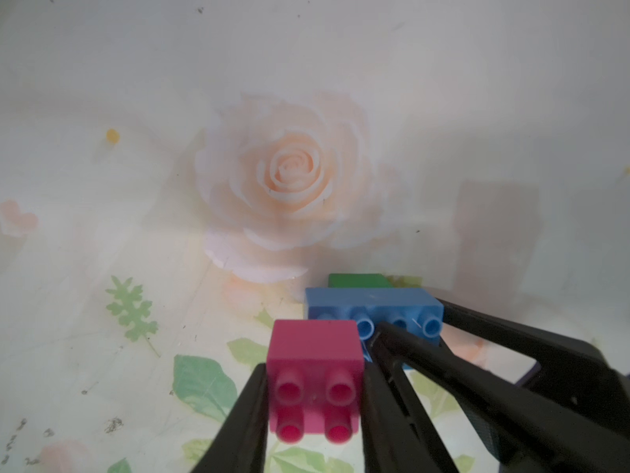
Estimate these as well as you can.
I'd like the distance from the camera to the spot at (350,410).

Roughly 7.4 cm

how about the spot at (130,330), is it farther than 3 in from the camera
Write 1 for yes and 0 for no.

1

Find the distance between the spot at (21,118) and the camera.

Roughly 12.3 cm

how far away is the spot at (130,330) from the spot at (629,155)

Roughly 32.1 cm

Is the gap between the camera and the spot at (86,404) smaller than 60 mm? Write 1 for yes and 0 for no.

0

